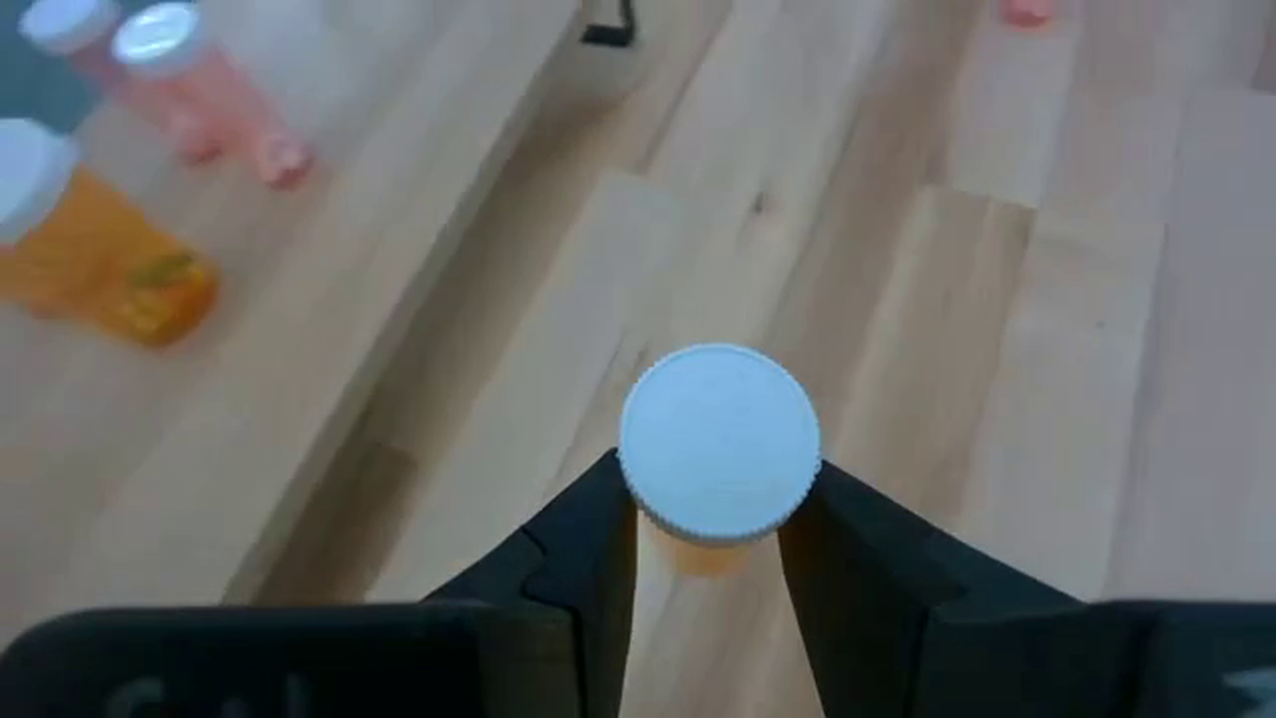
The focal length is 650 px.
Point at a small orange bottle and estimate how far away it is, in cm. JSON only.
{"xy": [94, 270], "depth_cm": 19.4}
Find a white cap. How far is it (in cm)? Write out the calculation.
Position in the image: (720, 425)
Opposite edges: (621, 444), (818, 444)
Apparent span = 818 - 621 = 197 px
Actual span ~ 2.5 cm
Distance from the camera = focal length * actual span / apparent span = 650 * 2.5 / 197 = 8.2 cm
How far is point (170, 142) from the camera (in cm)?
25.8
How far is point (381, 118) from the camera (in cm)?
26.0
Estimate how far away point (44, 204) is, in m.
0.174
